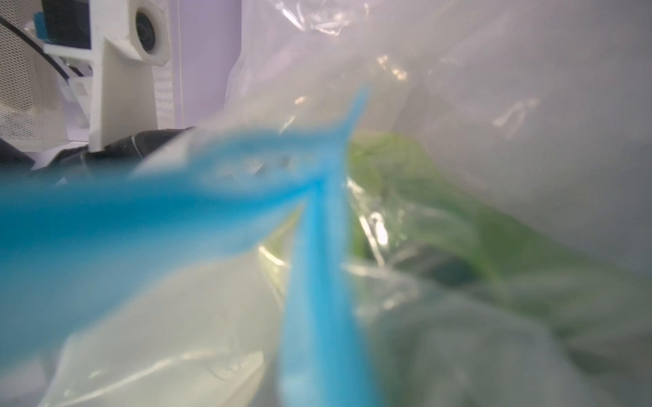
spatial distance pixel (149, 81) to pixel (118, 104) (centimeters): 3
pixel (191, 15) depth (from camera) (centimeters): 47
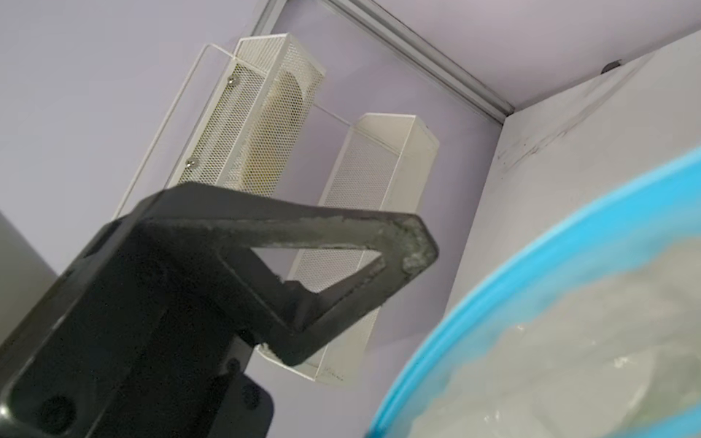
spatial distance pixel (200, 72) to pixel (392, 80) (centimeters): 27
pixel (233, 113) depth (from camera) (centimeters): 70
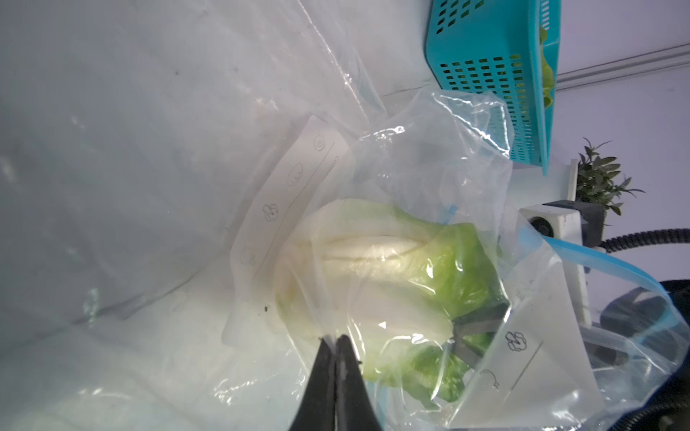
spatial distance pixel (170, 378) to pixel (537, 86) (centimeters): 35
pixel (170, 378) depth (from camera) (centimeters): 11
